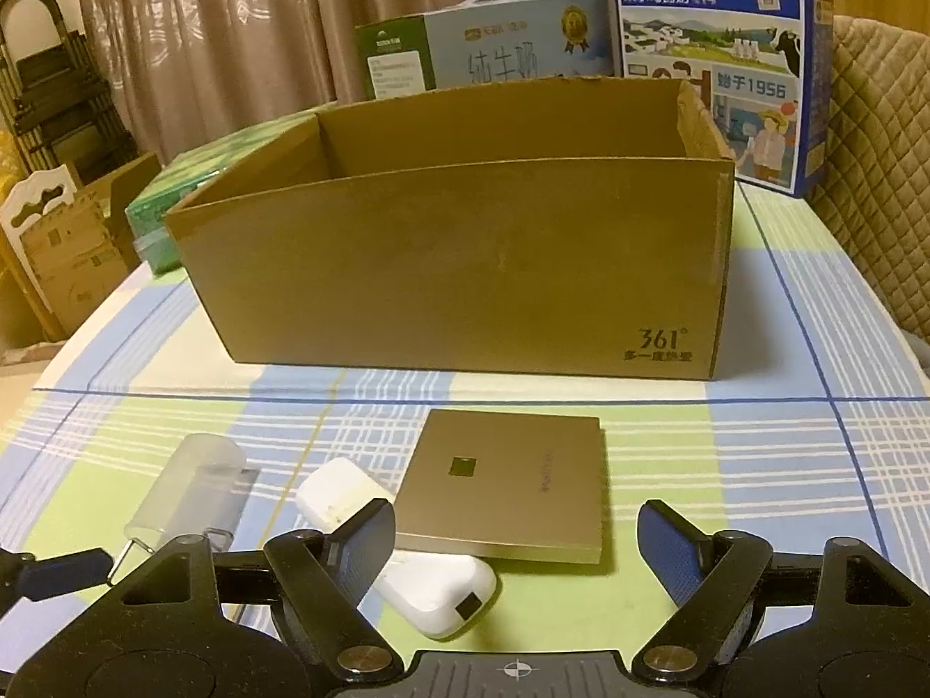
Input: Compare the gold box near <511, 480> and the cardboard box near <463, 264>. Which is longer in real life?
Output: the cardboard box
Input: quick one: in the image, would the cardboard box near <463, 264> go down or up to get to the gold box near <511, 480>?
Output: down
